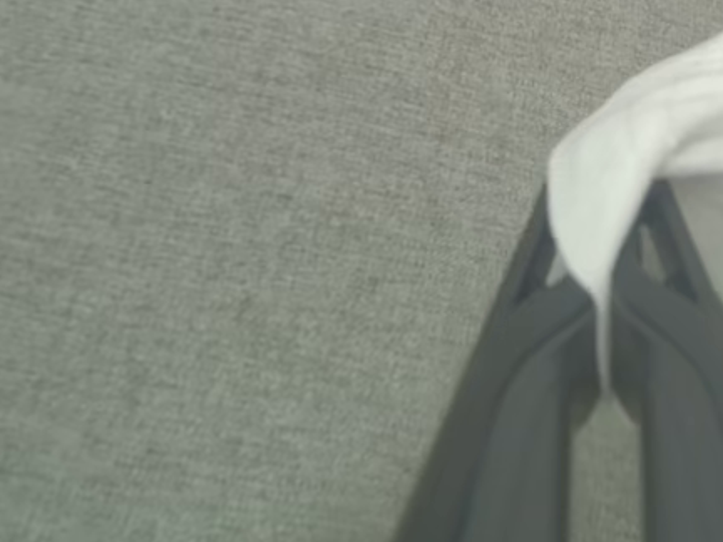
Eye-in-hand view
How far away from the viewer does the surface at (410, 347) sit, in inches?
Looks like 6.9 inches.
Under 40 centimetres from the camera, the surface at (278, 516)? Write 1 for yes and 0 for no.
1
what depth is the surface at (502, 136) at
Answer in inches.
It's about 7.5 inches away.
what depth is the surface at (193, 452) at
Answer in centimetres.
17.2 centimetres from the camera.
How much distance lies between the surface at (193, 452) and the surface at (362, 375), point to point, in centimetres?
About 3.1 centimetres apart.
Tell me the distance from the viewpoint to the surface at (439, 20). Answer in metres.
Its depth is about 0.202 metres.
